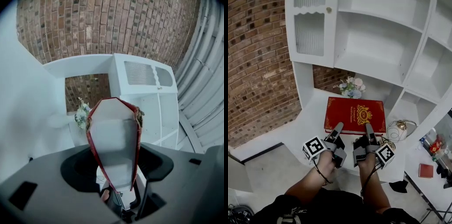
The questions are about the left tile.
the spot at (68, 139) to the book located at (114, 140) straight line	72.1 cm.
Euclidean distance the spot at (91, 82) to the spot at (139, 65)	62.2 cm.
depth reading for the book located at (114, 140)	6.3 cm.
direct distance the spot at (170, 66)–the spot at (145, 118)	106.1 cm.
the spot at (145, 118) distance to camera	66.2 cm.
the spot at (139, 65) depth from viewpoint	42.9 cm.
